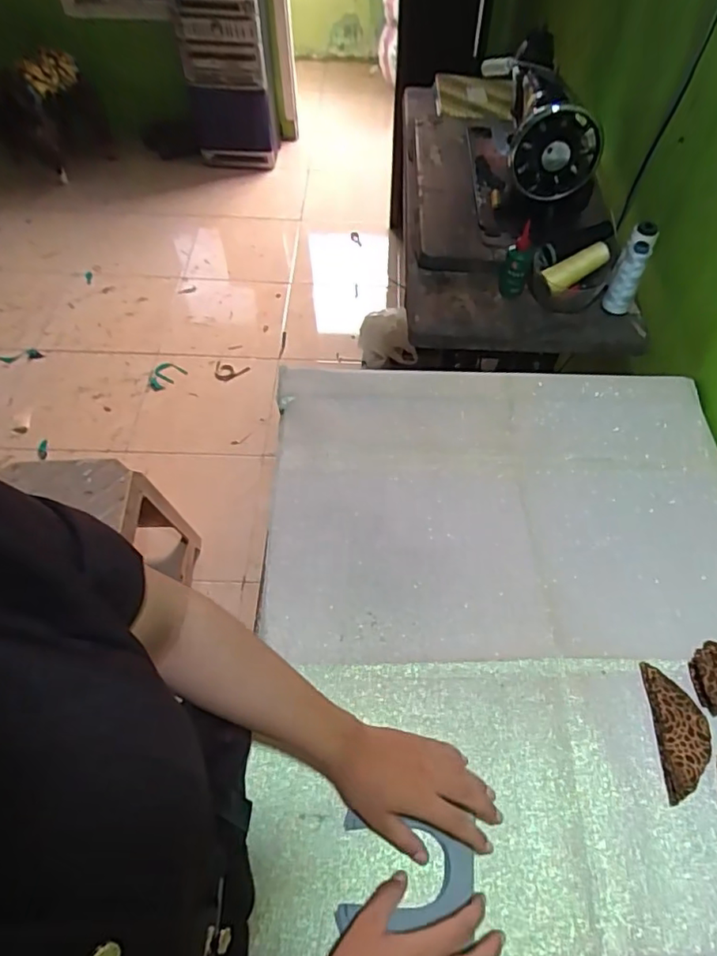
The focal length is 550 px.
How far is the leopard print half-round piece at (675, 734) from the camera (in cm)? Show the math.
Opposite edges: (646, 663), (677, 805)
Physical size: about 14.7 cm
Size in the image = sqrt((677 - 646)^2 + (805 - 663)^2) = 145 px
Depth = focal length * physical size / size in the image = 550 * 14.7 / 145 = 55.8 cm
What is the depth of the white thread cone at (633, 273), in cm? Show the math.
Opposite edges: (647, 221), (612, 315)
Physical size: about 16.4 cm
Size in the image = sqrt((647 - 612)^2 + (315 - 221)^2) = 100 px
Depth = focal length * physical size / size in the image = 550 * 16.4 / 100 = 90.2 cm
